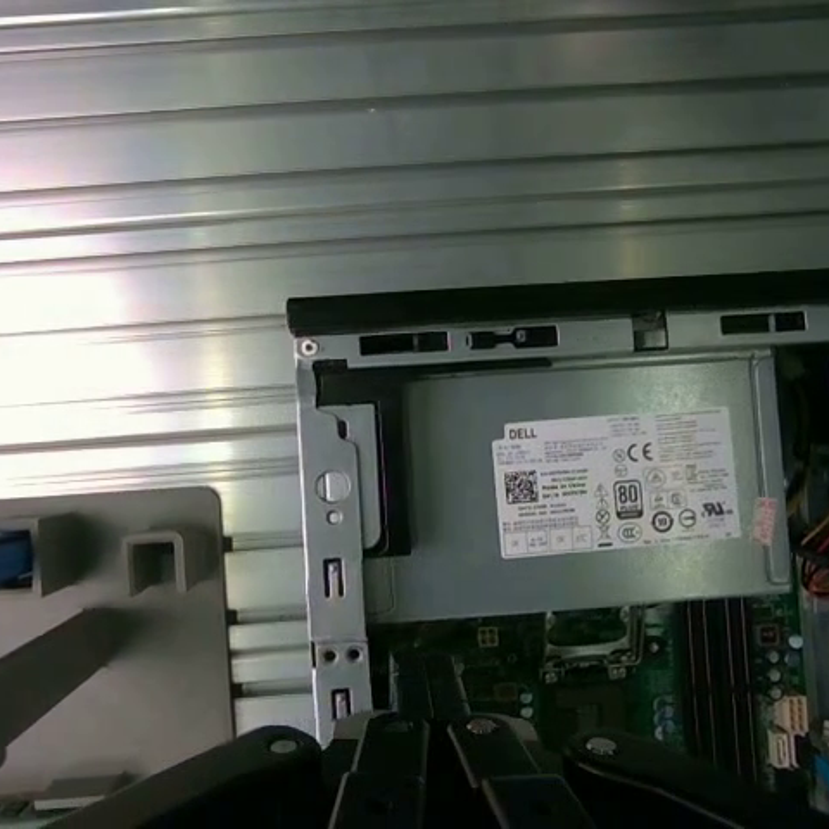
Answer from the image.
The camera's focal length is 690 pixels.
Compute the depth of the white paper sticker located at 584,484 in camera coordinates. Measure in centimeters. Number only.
21.7
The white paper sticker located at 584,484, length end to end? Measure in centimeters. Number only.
7.7
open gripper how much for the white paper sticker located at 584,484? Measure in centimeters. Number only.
4.1
